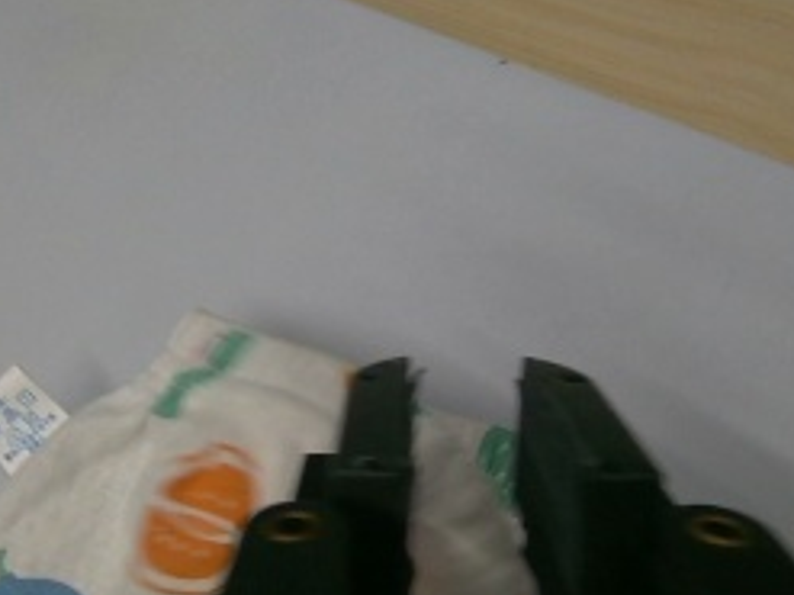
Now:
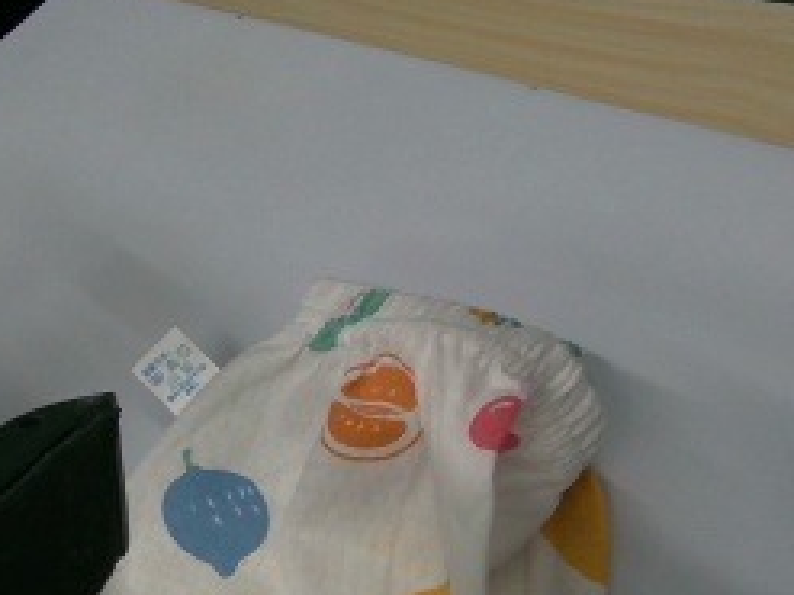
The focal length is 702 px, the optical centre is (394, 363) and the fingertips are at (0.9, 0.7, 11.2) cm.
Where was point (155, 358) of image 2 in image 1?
out of view
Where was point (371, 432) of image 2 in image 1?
[192, 556]
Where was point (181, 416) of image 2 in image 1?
[0, 499]
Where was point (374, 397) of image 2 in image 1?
[203, 505]
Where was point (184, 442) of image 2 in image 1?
out of view
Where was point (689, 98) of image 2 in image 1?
[692, 85]
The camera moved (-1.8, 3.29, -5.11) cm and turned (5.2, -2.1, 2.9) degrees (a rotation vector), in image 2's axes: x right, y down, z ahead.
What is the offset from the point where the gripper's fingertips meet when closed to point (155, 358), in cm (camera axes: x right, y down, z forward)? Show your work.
In image 1: out of view, so can't triangulate
Estimated depth ≈ 23.5 cm
Right of the camera = (x - centre x) * depth / focal length = (155 - 394) * 23.5 / 702 = -8.0 cm
Down from the camera = (y - centre y) * depth / focal length = (358 - 363) * 23.5 / 702 = -0.2 cm
Offset = (right, down, depth) - fingertips = (-8.0, -0.2, 23.5) - (0.9, 0.7, 11.2) = (-8.9, -0.9, 12.3) cm
Would the fingertips close on that exact spot? no
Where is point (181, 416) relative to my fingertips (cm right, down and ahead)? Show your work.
In image 1: (0, 499)
Lens distortion: small
Without the rotation = (0, 499) rotated by (-5.2, 2.1, -2.9) degrees = (34, 582)
Shift in y = 582 - 416 = 166 px
Pixels from centre = 582 - 363 = 219 px
Depth = (focal length * move down - pixels from centre * move ahead) / shift = (702 * 3.29 - 219 * (-5.11)) / 166 = (2309.58 - (-1119.09)) / 166 = 3428.67 / 166 = 20.7 cm
Right of the camera = (x - centre x) * depth / focal length = (181 - 394) * 20.7 / 702 = -6.3 cm
Down from the camera = (y - centre y) * depth / focal length = (416 - 363) * 20.7 / 702 = 1.6 cm
Offset = (right, down, depth) - fingertips = (-6.3, 1.6, 20.7) - (0.9, 0.7, 11.2) = (-7.2, 0.9, 9.5) cm
Would the fingertips close on that exact spot? no
